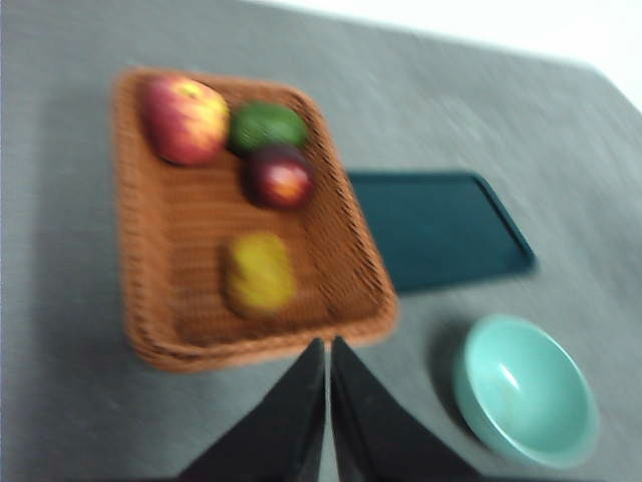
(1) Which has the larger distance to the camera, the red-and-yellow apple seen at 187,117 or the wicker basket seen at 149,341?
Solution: The red-and-yellow apple
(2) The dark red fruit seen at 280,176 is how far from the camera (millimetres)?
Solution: 404 mm
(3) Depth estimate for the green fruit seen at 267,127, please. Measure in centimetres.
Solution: 43.8 cm
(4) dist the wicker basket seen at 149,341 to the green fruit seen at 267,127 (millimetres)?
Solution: 238 mm
